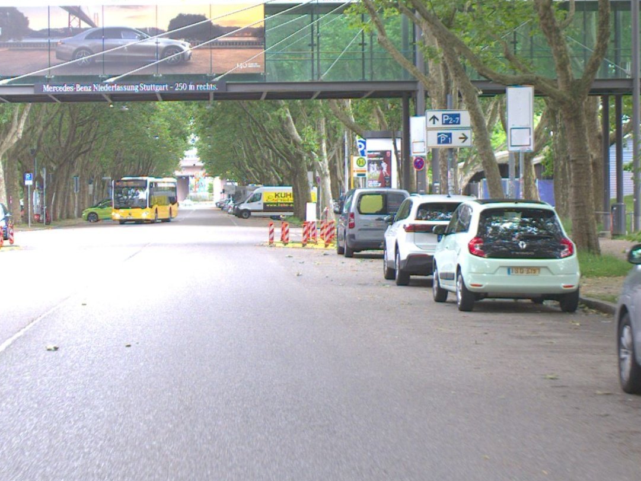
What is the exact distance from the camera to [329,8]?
2693 inches

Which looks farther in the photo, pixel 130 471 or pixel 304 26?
pixel 304 26

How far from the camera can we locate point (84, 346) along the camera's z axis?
67.7 feet

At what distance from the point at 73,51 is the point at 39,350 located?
45138 mm

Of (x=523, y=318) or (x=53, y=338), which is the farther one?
(x=523, y=318)

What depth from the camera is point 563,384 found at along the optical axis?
17120 mm

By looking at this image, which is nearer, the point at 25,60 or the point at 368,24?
the point at 368,24

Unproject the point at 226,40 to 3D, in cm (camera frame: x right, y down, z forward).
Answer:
(-298, -633, 6441)

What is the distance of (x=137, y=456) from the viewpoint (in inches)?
471

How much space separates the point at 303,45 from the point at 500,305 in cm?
3579

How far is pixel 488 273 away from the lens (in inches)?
1091

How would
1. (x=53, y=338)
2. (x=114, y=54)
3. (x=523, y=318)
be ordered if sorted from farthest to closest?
(x=114, y=54)
(x=523, y=318)
(x=53, y=338)

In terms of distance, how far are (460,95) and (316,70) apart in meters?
8.03

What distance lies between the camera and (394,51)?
212ft

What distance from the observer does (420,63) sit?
5785 cm

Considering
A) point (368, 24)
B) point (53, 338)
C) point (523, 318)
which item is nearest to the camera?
point (53, 338)

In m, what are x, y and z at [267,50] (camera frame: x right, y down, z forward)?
(-1.69, -6.00, 64.48)

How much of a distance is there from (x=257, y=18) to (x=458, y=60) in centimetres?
1689

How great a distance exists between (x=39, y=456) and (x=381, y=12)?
159 feet

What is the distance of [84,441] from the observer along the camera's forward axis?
12631mm

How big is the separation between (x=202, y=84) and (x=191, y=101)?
5.16 m

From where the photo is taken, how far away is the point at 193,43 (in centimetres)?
6431

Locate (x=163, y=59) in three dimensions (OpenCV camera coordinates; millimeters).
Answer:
(-4976, -5718, 64290)
